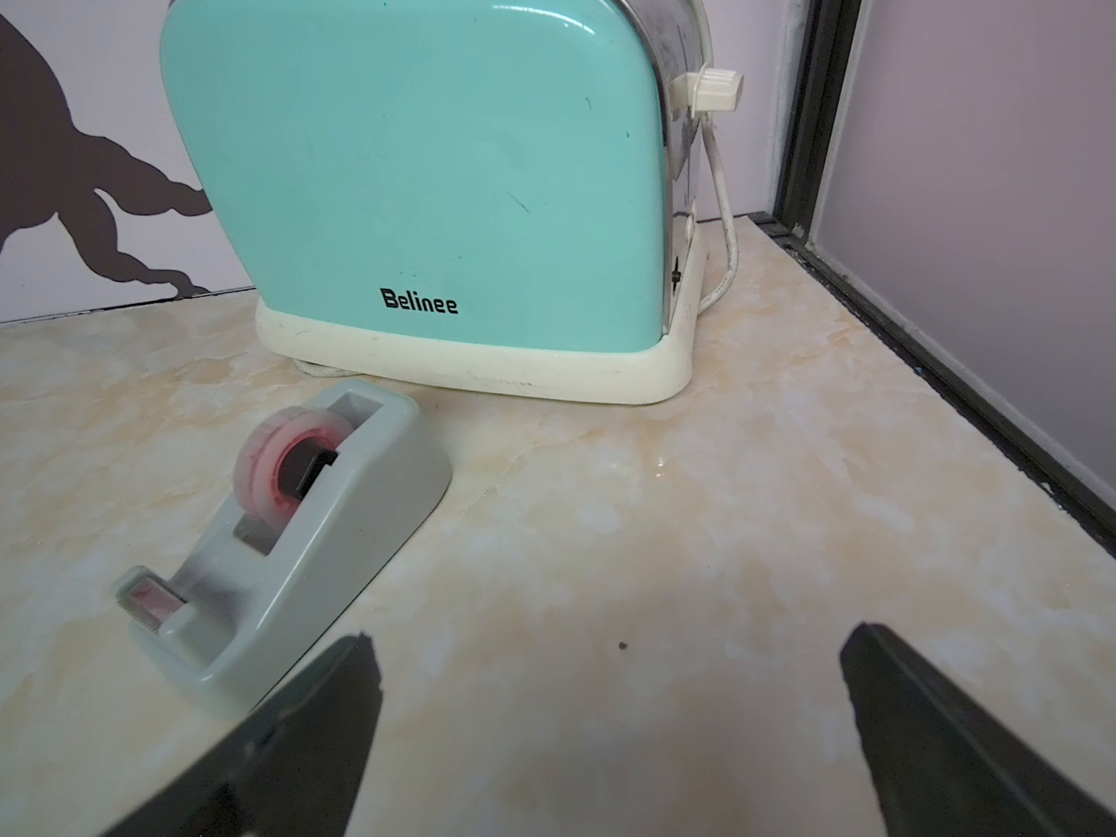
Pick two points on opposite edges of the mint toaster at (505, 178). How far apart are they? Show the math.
True size ≈ 24.4 cm
Opposite edges: (200, 178), (679, 178)
Apparent size = 679 − 200 = 479 px
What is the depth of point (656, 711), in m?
0.175
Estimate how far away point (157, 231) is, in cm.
41.3
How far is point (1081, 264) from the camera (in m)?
0.253
